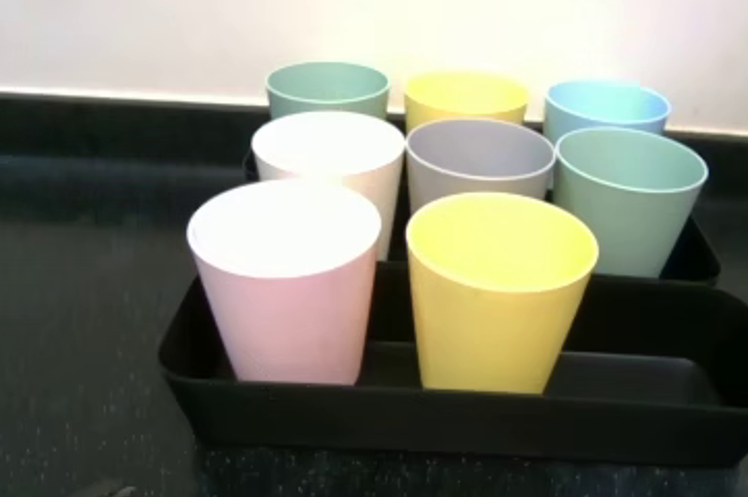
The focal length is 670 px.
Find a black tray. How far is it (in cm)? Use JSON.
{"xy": [641, 408], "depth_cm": 26.1}
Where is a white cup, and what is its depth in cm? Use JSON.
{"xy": [332, 148], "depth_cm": 34.7}
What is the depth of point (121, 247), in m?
0.41
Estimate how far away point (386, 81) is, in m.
0.41
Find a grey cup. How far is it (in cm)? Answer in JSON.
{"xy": [475, 154], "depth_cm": 36.8}
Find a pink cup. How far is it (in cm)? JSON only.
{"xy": [282, 235], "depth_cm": 28.8}
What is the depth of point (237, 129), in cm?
46.4
